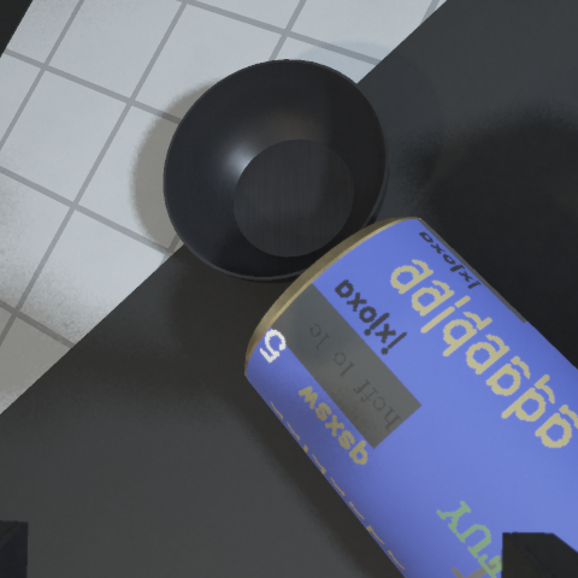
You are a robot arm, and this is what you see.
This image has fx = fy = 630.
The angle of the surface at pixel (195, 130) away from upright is 10°.
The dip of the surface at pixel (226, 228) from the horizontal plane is 44°.
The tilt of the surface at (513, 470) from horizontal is 7°.
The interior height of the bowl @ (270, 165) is 3.1 cm.
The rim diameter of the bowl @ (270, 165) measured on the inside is 8.0 cm.
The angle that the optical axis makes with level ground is 71°.
